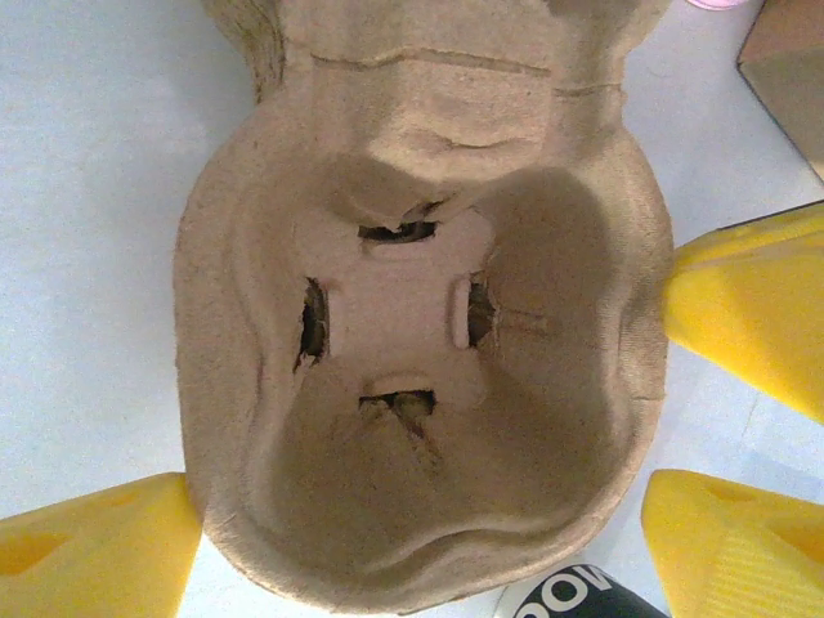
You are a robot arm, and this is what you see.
Input: left/right distance from the fingertips to the top carrier at (399, 322)
Measure in cm.
Output: 0.5 cm left
Input: By how much should the gripper move forward to bring its tips level with the top carrier at (399, 322), in cm?
Output: ~5.3 cm
Input: Vertical offset of the top carrier at (399, 322) w.r.t. gripper axis, end-effector frame. Measure in cm.
Output: 0.9 cm up
